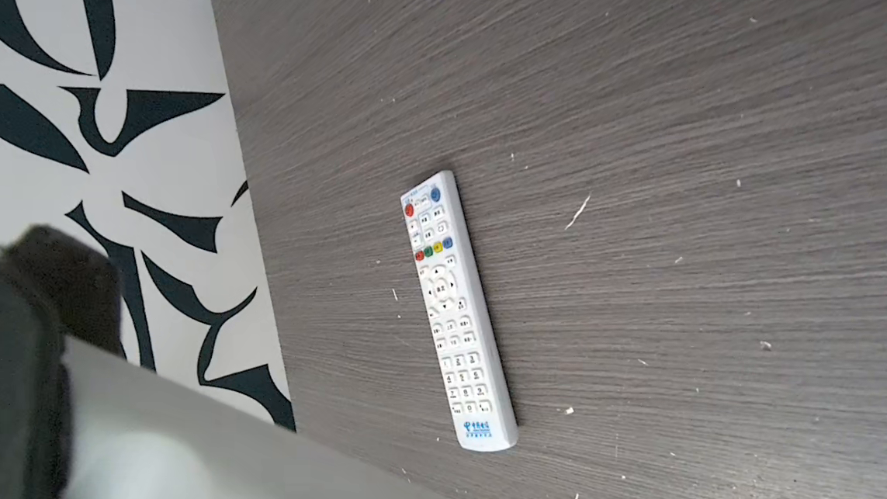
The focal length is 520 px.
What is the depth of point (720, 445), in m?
0.27
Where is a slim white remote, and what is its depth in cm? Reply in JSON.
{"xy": [482, 411], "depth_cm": 35.9}
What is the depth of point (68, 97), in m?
0.56
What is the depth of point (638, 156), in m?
0.27
